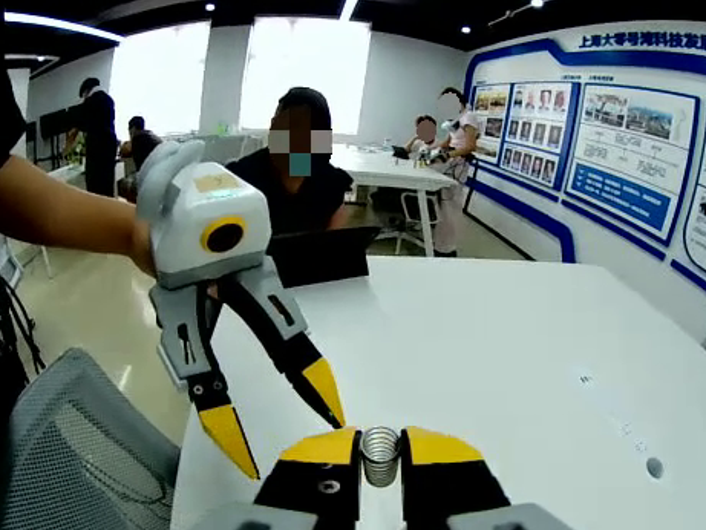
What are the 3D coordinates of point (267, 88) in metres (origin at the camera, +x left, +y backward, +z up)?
(1.261, -3.995, 2.506)

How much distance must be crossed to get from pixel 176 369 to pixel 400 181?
83.34 inches

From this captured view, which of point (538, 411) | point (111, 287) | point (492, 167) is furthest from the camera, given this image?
point (492, 167)

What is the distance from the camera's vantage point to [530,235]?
2930 millimetres

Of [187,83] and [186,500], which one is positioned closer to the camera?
[186,500]

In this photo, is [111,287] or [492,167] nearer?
[111,287]

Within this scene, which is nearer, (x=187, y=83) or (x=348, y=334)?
(x=348, y=334)

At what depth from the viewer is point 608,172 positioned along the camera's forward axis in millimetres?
1854

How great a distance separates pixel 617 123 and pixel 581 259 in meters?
1.21

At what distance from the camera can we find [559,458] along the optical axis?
28.7cm

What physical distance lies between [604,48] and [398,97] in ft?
9.95

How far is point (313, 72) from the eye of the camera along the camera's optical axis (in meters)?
3.98

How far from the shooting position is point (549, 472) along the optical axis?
0.27 m

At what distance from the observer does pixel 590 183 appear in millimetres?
2071

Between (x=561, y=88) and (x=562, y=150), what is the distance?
0.65m

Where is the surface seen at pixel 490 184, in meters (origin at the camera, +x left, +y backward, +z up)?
(-1.693, -3.675, 1.019)

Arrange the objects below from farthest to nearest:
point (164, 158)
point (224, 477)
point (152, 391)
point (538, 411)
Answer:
point (152, 391)
point (538, 411)
point (224, 477)
point (164, 158)

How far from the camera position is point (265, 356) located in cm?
44.6

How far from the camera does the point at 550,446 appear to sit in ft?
1.01

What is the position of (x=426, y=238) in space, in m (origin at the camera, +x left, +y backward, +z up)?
(-0.519, -2.247, 0.192)

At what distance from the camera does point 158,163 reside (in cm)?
15.4

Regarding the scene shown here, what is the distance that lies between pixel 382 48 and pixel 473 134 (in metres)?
2.76
